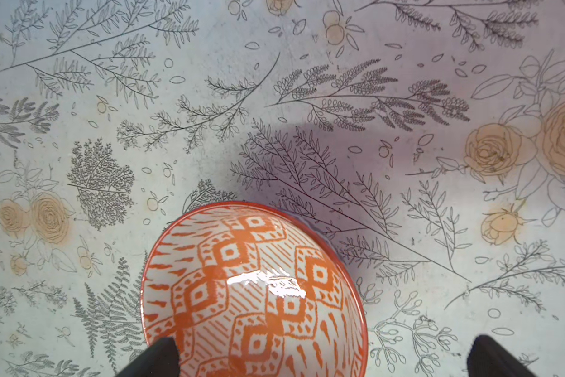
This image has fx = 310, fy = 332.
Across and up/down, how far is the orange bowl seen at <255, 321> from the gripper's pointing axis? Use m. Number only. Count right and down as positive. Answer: (-0.04, 0.07)
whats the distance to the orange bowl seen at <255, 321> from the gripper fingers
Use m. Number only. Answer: 0.11
